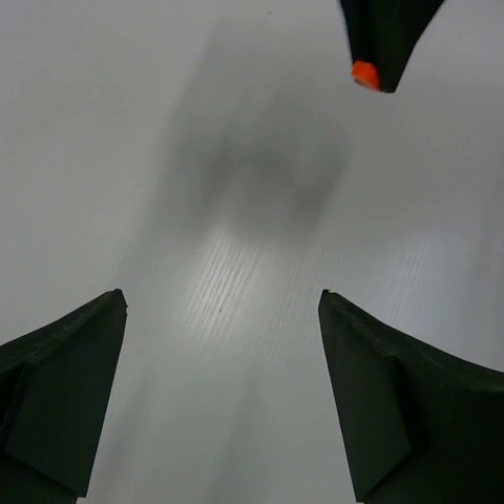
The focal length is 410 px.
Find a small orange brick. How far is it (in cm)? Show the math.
Location: (364, 72)
Edges: (352, 70), (378, 79)
Size in the image = √((378 − 352)² + (79 − 70)²) = 28 px
Real size ≈ 1.5 cm
Depth = focal length × real size / size in the image = 410 × 1.5 / 28 = 22.0 cm
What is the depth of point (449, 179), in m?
0.405
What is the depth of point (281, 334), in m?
0.350
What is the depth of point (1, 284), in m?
0.341
